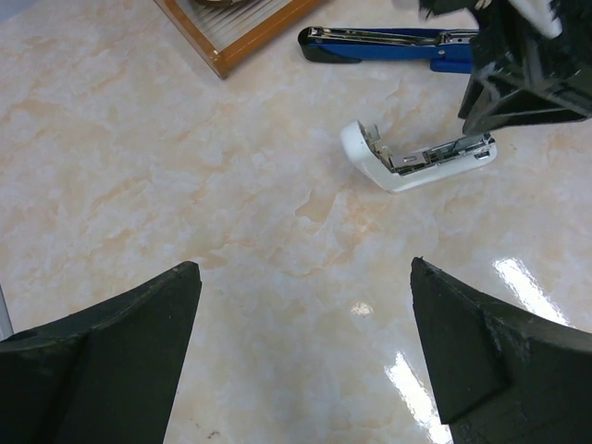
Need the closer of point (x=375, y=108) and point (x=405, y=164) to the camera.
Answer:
point (x=405, y=164)
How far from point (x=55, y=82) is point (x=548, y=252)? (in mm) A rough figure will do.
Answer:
572
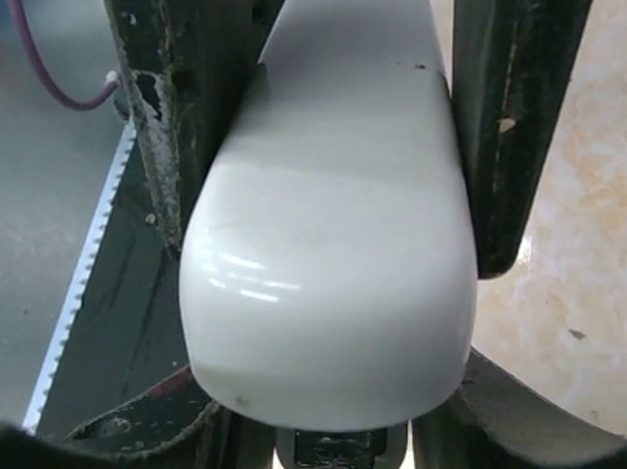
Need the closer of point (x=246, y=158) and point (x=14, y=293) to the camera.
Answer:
point (x=246, y=158)
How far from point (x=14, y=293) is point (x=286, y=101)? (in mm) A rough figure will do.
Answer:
434
